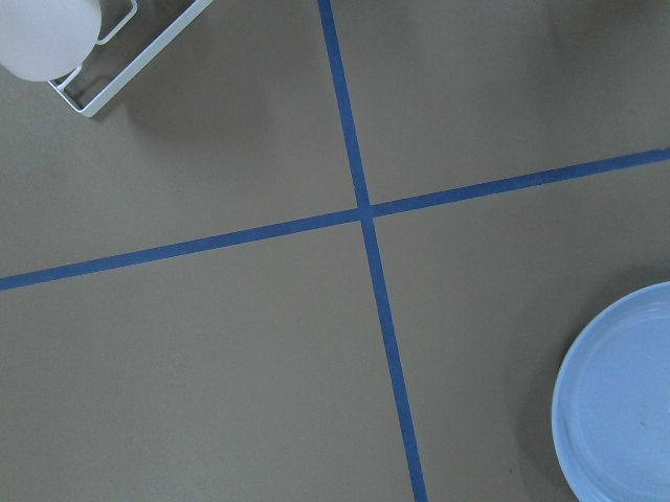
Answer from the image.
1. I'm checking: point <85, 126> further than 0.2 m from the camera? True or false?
True
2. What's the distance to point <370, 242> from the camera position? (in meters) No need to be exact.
0.38 m
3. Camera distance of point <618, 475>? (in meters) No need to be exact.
0.37 m
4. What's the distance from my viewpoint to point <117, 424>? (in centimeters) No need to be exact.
39 cm
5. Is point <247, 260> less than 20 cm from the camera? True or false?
False
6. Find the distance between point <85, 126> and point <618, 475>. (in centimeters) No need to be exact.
50 cm
